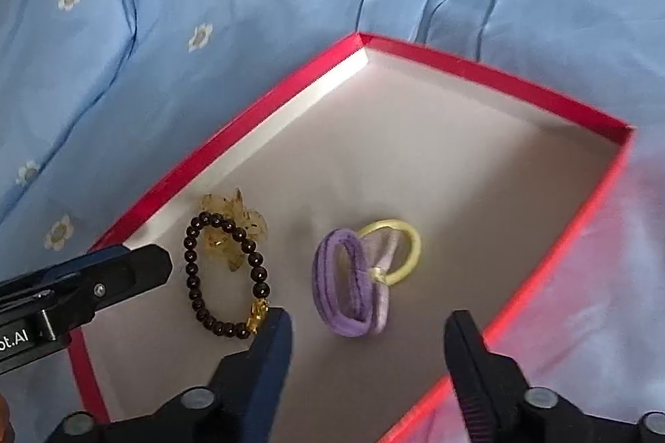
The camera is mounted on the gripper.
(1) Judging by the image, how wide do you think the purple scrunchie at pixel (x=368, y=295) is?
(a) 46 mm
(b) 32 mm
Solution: (b) 32 mm
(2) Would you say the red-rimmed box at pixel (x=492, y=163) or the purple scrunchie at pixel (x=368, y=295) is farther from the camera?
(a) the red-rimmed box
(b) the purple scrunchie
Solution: (a) the red-rimmed box
